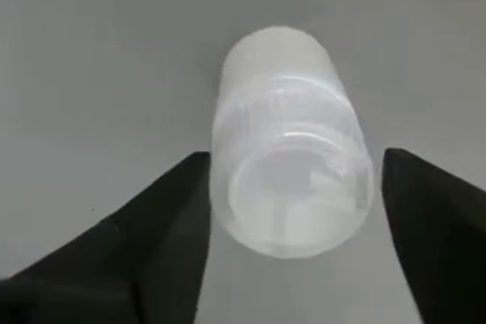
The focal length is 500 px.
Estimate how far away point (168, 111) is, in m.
0.16
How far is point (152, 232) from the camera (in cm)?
7.0
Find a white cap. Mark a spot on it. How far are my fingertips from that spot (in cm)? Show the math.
Where the fingertips would meet: pixel (313, 181), depth: about 10.9 cm
White cap: pixel (291, 180), depth: about 9.8 cm
Ahead = object depth - fingertip depth = 9.8 - 10.9 = -1.1 cm
Right of the fingertips: about -0.5 cm
Down from the fingertips: about -0.2 cm
Distance = sqrt(ahead^2 + right^2 + down^2) = sqrt((-1.1)^2 + (-0.5)^2 + (-0.2)^2) = 1.2 cm
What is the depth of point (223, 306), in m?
0.19
